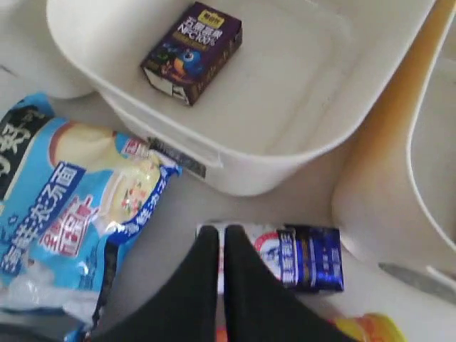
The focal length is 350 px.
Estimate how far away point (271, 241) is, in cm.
24.4
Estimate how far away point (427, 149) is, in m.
0.319
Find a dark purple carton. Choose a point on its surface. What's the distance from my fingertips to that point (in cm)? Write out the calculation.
Where the fingertips would meet: at (225, 249), depth ≈ 12.0 cm
Dark purple carton: at (193, 52), depth ≈ 30.4 cm
Ahead = object depth - fingertip depth = 30.4 - 12.0 = 18.4 cm
Right of the fingertips ≈ -2.9 cm
Down from the fingertips ≈ -12.1 cm
Distance = sqrt(ahead^2 + right^2 + down^2) = sqrt(18.4^2 + (-2.9)^2 + (-12.1)^2) = 22.2 cm
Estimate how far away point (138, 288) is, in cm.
27.7
